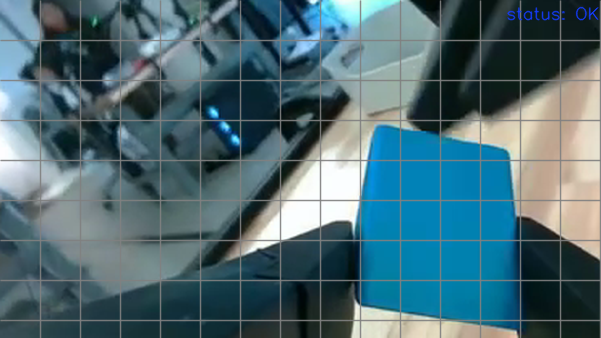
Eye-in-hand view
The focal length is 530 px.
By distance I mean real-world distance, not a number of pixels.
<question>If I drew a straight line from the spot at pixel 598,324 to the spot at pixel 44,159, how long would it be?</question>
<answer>About 15.4 ft, straight-line.</answer>
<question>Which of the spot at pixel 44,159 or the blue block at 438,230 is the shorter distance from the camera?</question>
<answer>The blue block at 438,230 is in front.</answer>
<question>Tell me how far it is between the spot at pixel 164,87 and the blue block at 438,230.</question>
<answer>It's about 12.7 ft.</answer>
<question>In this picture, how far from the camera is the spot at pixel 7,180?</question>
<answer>Its depth is about 13.9 ft.</answer>
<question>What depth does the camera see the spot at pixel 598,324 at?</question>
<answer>Estimated at 0.2 ft.</answer>
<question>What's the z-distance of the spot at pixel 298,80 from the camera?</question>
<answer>Roughly 13.7 ft from the viewpoint.</answer>
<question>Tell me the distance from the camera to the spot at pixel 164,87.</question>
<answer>Close to 12.5 ft.</answer>
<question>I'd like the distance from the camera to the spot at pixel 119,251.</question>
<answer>That's 12.2 ft.</answer>
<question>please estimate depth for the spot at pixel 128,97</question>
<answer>The depth is 11.8 ft.</answer>
